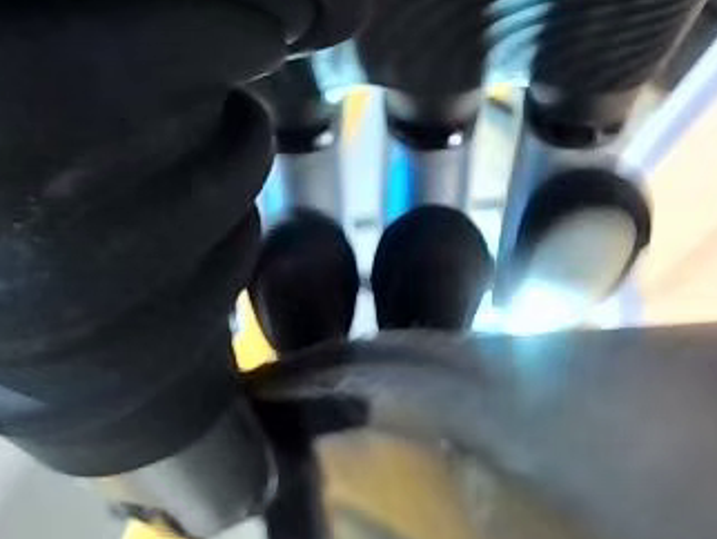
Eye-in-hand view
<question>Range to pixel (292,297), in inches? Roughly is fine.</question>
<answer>5 in.</answer>
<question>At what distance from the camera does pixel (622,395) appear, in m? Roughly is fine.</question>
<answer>0.07 m.</answer>
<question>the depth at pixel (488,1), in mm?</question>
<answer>88 mm.</answer>
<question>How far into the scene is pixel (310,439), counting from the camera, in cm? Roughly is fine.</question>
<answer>9 cm.</answer>
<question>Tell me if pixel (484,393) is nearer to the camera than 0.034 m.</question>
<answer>No.</answer>
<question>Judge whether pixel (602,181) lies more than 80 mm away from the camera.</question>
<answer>Yes.</answer>
